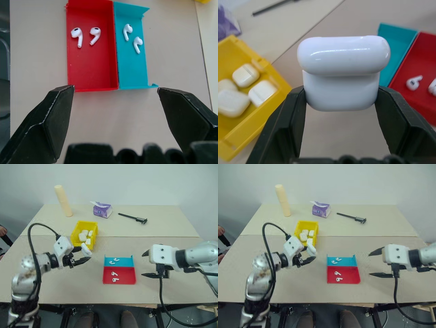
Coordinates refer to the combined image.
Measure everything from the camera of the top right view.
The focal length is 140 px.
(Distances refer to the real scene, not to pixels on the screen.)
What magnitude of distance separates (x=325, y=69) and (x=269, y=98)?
0.14 meters

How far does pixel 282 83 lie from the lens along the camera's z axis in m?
0.19

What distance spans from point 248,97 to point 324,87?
19.3 cm

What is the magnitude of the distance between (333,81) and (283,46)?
28.0cm

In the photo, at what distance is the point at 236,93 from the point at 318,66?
0.668 feet

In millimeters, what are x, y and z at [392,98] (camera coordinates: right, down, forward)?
(37, 9, 74)

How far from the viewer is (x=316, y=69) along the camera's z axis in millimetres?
71

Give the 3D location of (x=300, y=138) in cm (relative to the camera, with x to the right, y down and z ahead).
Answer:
(-1.5, 3.1, 7.5)

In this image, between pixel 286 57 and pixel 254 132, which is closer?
pixel 254 132

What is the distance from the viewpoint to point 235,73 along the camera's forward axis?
25.5cm

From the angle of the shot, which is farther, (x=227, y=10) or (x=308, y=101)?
(x=227, y=10)

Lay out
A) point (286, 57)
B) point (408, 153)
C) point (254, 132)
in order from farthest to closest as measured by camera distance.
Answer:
point (286, 57)
point (254, 132)
point (408, 153)

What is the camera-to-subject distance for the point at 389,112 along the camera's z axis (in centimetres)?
7.3

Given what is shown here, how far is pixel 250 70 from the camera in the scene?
25.7 centimetres

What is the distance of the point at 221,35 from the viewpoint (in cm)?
35.7

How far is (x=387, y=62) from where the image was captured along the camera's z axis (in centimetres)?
7.1

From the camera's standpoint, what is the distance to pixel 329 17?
0.37 meters
